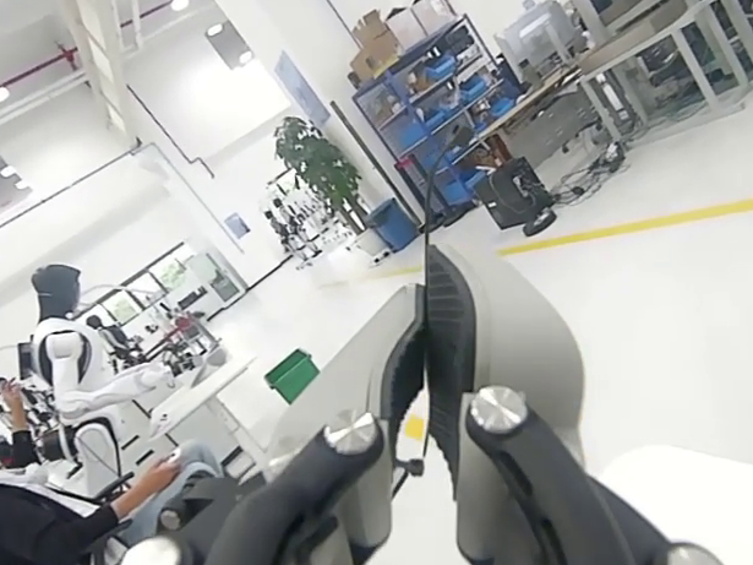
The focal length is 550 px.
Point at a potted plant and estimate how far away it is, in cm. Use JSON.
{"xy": [307, 152], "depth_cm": 535.8}
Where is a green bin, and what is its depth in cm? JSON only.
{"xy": [292, 368], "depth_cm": 259.7}
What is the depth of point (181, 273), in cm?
632.3
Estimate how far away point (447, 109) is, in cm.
471.0
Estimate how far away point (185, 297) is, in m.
6.215
